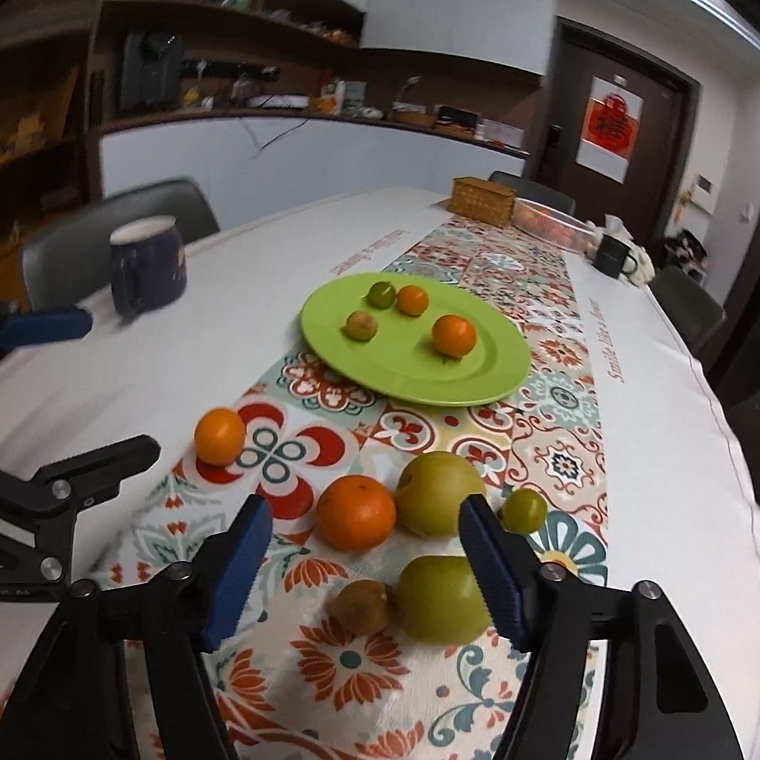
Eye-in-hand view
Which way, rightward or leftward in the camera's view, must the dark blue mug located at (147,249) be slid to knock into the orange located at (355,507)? rightward
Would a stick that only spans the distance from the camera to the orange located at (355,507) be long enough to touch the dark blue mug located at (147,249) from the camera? no
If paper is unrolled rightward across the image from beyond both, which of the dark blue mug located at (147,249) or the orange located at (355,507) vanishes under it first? the dark blue mug
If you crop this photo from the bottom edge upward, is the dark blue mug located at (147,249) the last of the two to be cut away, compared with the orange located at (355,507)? yes
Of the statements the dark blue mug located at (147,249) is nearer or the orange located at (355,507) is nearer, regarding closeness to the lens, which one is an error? the dark blue mug is nearer
